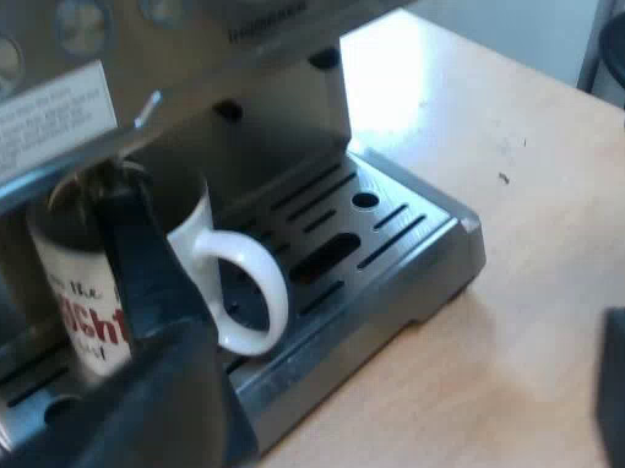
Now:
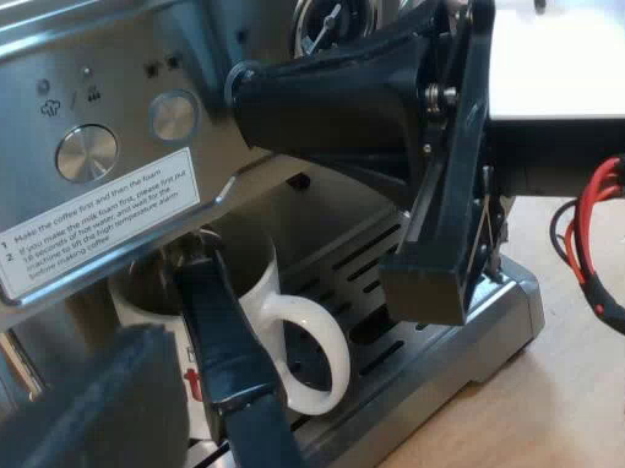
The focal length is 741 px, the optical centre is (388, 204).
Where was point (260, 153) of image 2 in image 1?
[182, 73]
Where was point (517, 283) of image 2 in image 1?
[459, 222]
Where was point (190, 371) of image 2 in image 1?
[117, 312]
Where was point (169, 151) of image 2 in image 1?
[79, 66]
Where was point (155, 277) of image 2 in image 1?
[75, 213]
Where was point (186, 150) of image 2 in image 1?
[99, 65]
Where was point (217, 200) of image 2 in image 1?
[137, 124]
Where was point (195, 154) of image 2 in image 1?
[109, 71]
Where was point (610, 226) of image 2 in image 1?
[551, 165]
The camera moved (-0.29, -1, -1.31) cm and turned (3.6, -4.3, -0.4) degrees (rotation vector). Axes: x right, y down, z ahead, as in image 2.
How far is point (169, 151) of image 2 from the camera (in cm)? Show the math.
In image 1: (79, 66)
Lens distortion: small
With the camera's turn undone = (79, 66) rotated by (-3.6, 4.3, 0.4) degrees = (146, 115)
Shift in y = 115 - 151 = -36 px
Pixels from centre = 115 - 204 = -89 px
Depth = (focal length * move down - pixels from centre * move ahead) / shift = (741 * (-1) - (-89) * (-1.31)) / (-36) = (-741 - 116.59) / (-36) = -857.59 / (-36) = 23.8 cm
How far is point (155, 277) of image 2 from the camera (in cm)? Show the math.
In image 1: (75, 213)
Lens distortion: small
With the camera's turn undone = (75, 213) rotated by (-3.6, 4.3, 0.4) degrees = (138, 257)
Shift in y = 257 - 277 = -20 px
Pixels from centre = 257 - 204 = 53 px
Depth = (focal length * move down - pixels from centre * move ahead) / shift = (741 * (-1) - 53 * (-1.31)) / (-20) = (-741 - (-69.43)) / (-20) = -671.57 / (-20) = 33.6 cm
